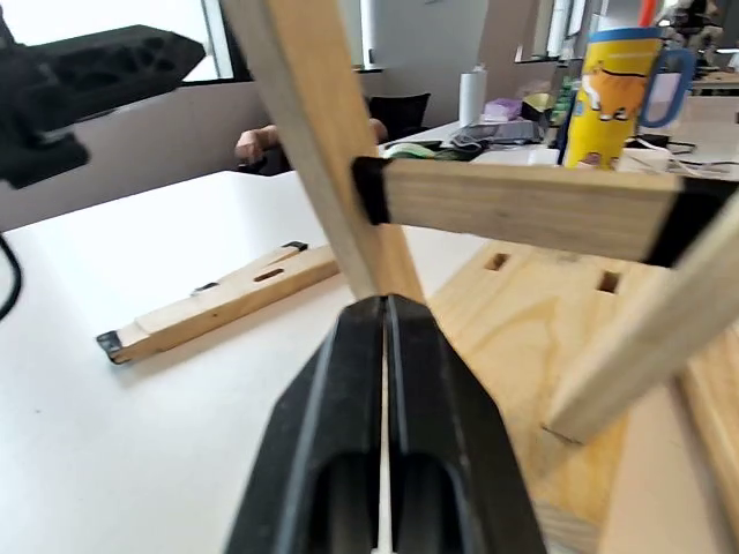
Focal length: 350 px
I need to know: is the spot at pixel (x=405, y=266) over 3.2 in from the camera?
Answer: Yes.
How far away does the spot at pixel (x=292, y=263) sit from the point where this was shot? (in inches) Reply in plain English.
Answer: From the lens, the spot at pixel (x=292, y=263) is about 13.3 in away.
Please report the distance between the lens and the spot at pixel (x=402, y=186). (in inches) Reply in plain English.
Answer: The spot at pixel (x=402, y=186) appears at a camera distance of 4.6 in.
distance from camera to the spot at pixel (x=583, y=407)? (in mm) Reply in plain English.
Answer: The range from the camera to the spot at pixel (x=583, y=407) is 127 mm.
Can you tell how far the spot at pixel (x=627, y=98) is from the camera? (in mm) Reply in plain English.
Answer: Seen from the camera, the spot at pixel (x=627, y=98) lies at a depth of 457 mm.
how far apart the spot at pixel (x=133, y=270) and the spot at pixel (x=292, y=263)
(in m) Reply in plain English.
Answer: The vector from the spot at pixel (x=133, y=270) to the spot at pixel (x=292, y=263) has a length of 0.199 m.
